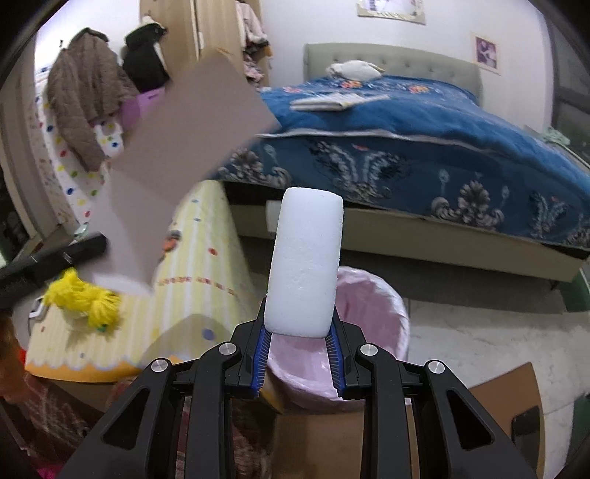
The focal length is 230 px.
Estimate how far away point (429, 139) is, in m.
0.379
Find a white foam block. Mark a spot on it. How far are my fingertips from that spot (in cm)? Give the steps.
Where the fingertips would meet: pixel (300, 313), depth ~ 12.9 cm
White foam block: pixel (306, 257), depth ~ 9.5 cm
Forward = object depth - fingertip depth = 9.5 - 12.9 = -3.4 cm
Right of the fingertips ~ 0.2 cm
Down from the fingertips ~ -3.4 cm
Straight-line distance = sqrt(forward**2 + right**2 + down**2) = sqrt((-3.4)**2 + 0.2**2 + (-3.4)**2) = 4.8 cm
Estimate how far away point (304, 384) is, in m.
0.297
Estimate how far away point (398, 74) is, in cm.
150.4
